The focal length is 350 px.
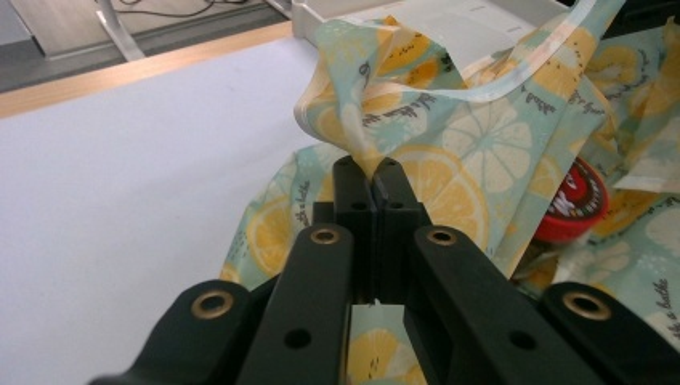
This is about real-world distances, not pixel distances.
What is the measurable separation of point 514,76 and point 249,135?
0.209 meters

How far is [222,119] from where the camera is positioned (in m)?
0.297

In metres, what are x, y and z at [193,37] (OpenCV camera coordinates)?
(-0.643, -0.680, 1.516)

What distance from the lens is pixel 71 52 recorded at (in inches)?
51.96

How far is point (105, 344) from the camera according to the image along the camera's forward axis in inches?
7.14

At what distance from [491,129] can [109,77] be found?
35.3 centimetres

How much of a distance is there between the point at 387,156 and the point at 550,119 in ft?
0.245

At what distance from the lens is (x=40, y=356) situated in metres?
0.175

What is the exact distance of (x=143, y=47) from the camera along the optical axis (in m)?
1.420

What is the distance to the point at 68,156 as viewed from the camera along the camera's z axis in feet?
0.834

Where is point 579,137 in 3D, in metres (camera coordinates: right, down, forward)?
(0.107, -0.025, 0.154)

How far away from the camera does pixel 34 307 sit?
0.189 meters

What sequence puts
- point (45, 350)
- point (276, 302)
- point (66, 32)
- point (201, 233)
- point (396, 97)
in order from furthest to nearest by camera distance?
point (66, 32) > point (201, 233) > point (45, 350) > point (396, 97) > point (276, 302)

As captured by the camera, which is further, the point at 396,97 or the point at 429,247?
the point at 396,97

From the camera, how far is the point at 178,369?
0.048 metres

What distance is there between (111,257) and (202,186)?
72 mm

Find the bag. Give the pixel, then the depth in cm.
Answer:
[364,158], 10.7 cm

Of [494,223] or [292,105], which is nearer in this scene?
[494,223]
